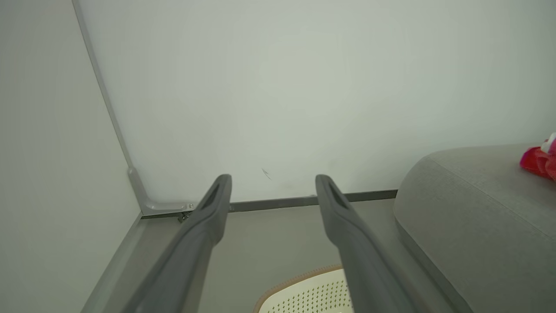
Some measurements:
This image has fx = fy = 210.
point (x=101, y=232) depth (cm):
61
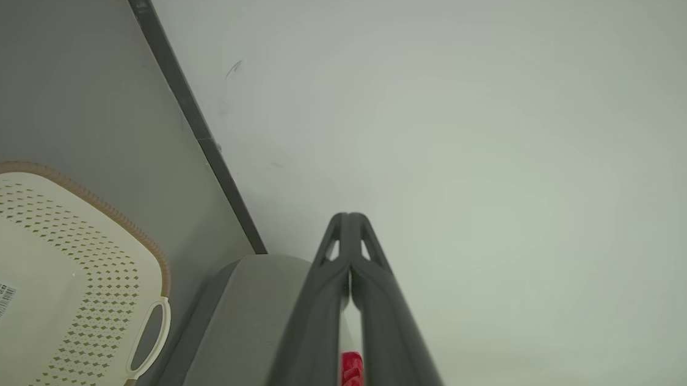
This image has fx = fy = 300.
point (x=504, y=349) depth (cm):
128
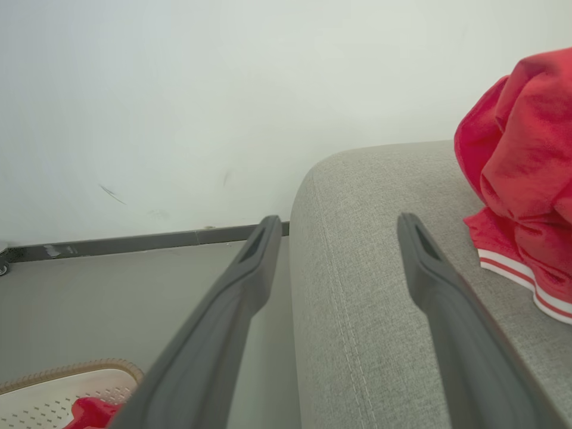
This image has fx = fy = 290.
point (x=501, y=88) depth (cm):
20
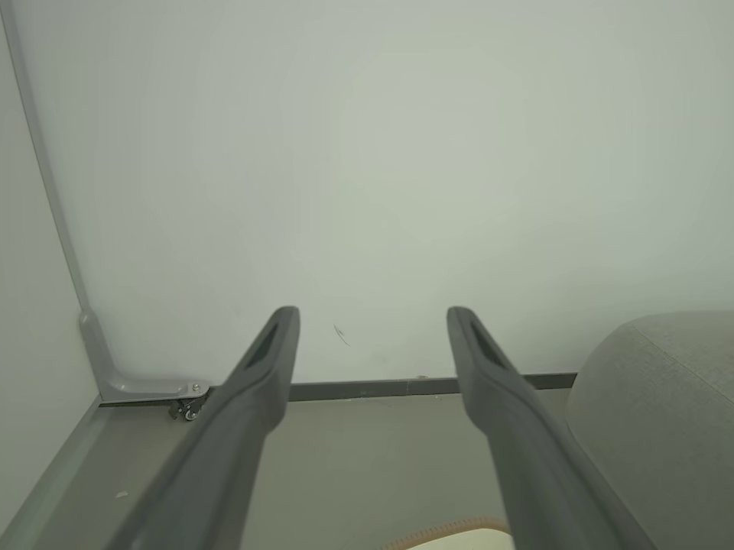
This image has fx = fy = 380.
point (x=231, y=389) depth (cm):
8
